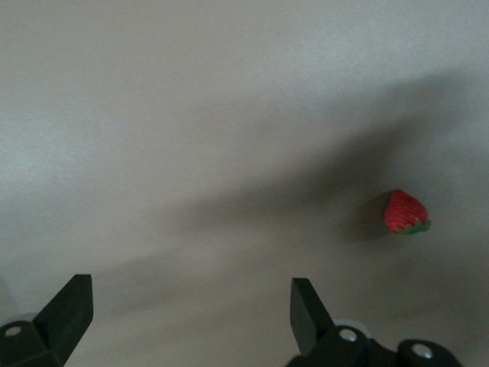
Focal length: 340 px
Is the red strawberry positioned to the left or right of the gripper in this frame?
(1) right
(2) left
(1)
What's the approach-axis offset to the red strawberry from the fingertips?
(1) 5 centimetres
(2) 10 centimetres
(2)
Where does the red strawberry lie vertically with respect to the gripper's line of approach, according to the wrist camera? Roughly is fine.
Up: 2 centimetres
